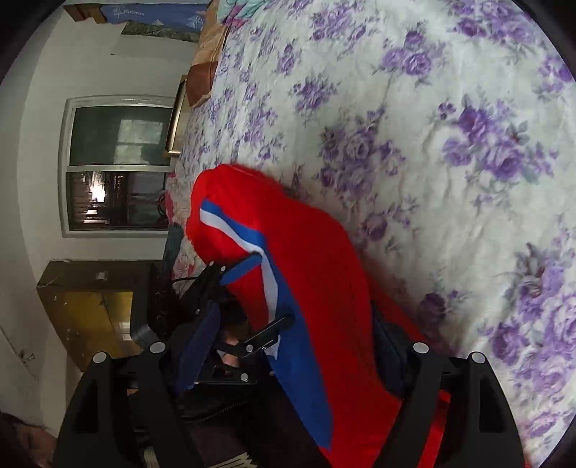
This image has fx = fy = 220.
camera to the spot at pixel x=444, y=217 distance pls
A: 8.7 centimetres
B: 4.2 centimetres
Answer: A
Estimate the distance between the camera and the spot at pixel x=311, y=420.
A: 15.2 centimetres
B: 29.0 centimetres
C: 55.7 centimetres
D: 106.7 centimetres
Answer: A
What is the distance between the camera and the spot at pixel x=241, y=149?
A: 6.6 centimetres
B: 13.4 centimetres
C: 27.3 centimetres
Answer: C
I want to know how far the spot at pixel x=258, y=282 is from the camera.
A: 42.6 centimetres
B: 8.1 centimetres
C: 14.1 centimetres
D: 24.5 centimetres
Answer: D
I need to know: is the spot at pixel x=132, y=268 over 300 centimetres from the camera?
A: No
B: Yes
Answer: A
